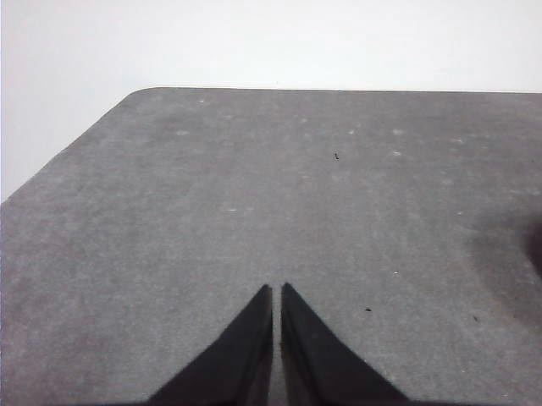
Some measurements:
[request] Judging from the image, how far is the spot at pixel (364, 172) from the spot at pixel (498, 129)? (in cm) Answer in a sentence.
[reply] The distance separating the spot at pixel (364, 172) and the spot at pixel (498, 129) is roughly 25.1 cm.
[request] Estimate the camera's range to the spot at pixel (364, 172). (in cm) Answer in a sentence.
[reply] Measured from the camera, the spot at pixel (364, 172) is 43.9 cm away.
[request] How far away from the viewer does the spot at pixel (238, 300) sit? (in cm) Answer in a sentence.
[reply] From the viewpoint of this photo, the spot at pixel (238, 300) is 27.5 cm away.
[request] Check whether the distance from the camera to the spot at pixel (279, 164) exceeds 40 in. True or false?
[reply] False.
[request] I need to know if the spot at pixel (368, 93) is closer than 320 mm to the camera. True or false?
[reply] False.
